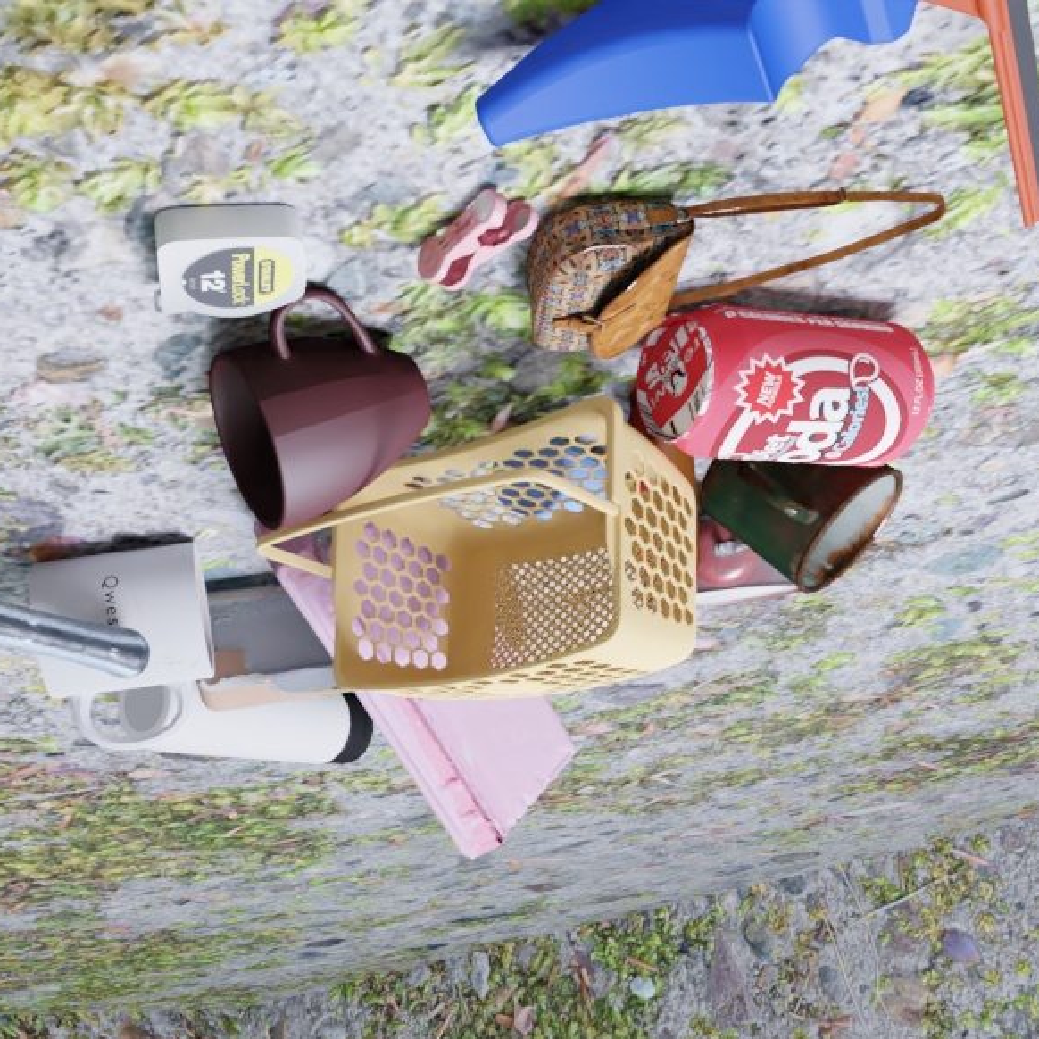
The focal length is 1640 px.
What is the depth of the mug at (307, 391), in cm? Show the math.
Endpoints: (242, 497), (416, 363)
Actual size ≈ 10.3 cm
Size in the image = √((416 - 242)² + (497 - 363)²) = 220 px
Distance = focal length × actual size / size in the image = 1640 × 10.3 / 220 = 76.8 cm
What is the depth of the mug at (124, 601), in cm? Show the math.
Endpoints: (121, 551), (121, 750)
Actual size ≈ 12.1 cm
Size in the image = 750 - 551 = 199 px
Distance = focal length × actual size / size in the image = 1640 × 12.1 / 199 = 99.7 cm
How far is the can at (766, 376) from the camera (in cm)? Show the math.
Endpoints: (633, 382), (935, 397)
Actual size ≈ 15.2 cm
Size in the image = √((935 - 633)² + (397 - 382)²) = 302 px
Distance = focal length × actual size / size in the image = 1640 × 15.2 / 302 = 82.5 cm
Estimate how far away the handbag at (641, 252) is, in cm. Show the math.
Endpoints: (540, 228), (940, 217)
Actual size ≈ 18.1 cm
Size in the image = √((940 - 540)² + (228 - 217)²) = 400 px
Distance = focal length × actual size / size in the image = 1640 × 18.1 / 400 = 74.2 cm
